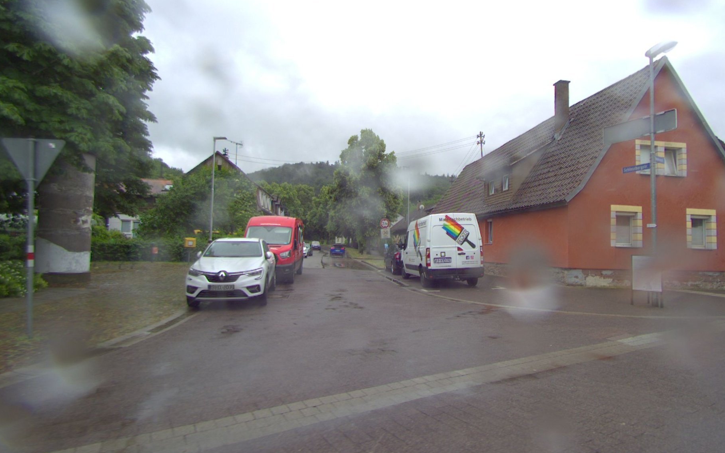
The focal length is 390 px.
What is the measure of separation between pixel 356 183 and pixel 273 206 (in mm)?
10350

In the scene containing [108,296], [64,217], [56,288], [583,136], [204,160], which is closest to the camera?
[108,296]

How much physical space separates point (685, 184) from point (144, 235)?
84.0ft

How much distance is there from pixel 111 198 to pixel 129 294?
980 centimetres

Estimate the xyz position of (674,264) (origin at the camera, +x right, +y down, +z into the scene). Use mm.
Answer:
(11218, 1306, 14031)

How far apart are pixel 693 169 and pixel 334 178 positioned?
1467 inches

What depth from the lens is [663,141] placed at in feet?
46.5

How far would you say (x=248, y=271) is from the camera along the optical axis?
28.9 ft

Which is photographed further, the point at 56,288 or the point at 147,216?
the point at 147,216

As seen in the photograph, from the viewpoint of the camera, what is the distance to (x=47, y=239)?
460 inches

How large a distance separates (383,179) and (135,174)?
98.5ft

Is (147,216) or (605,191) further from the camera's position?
(147,216)

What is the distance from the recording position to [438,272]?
13.2 m

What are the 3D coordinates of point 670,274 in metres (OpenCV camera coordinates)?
(11.07, 1.68, 14.05)

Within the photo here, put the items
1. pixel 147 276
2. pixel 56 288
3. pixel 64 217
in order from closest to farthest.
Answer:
pixel 56 288 < pixel 64 217 < pixel 147 276

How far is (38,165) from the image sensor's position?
19.5 ft

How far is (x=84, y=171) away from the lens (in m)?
12.2

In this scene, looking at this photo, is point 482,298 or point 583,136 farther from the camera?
point 583,136

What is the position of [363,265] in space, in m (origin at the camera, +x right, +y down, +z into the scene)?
(0.07, 2.37, 24.78)

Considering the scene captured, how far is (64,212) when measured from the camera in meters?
11.8

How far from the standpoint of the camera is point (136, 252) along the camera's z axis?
20.7 metres

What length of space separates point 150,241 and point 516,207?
1795 centimetres

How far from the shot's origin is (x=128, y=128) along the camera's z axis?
546 inches
